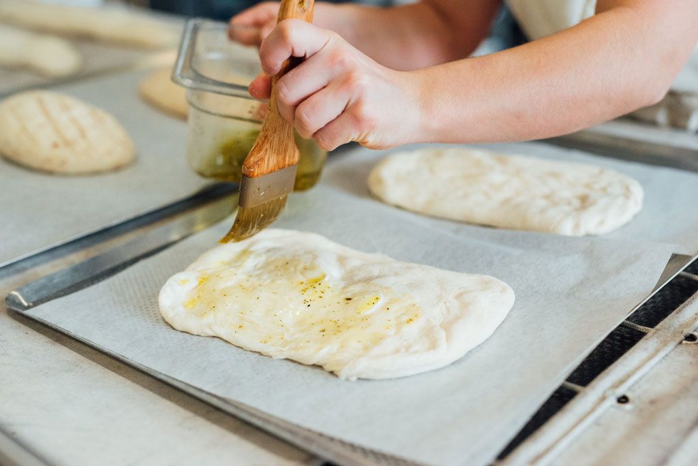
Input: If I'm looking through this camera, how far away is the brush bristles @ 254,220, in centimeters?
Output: about 69.6 cm
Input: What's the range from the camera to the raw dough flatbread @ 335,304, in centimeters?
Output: about 68.0 cm
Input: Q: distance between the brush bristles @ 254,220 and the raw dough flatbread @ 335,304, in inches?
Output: about 3.0 in
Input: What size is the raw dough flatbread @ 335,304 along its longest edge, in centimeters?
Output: about 21.0 cm
